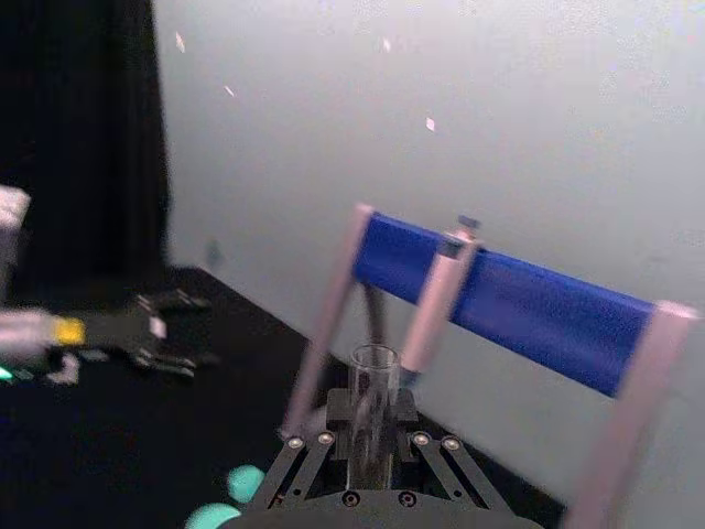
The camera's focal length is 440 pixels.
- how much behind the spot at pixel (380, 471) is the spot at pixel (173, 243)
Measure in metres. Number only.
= 0.892
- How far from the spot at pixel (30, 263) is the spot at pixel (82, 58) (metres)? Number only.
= 0.434
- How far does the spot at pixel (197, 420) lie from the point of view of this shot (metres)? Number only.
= 0.513
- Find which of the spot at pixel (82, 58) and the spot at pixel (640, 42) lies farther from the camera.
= spot at pixel (82, 58)
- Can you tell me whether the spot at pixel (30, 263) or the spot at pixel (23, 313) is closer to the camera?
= spot at pixel (23, 313)
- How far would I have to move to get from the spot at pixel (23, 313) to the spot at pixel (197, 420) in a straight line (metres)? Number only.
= 0.220
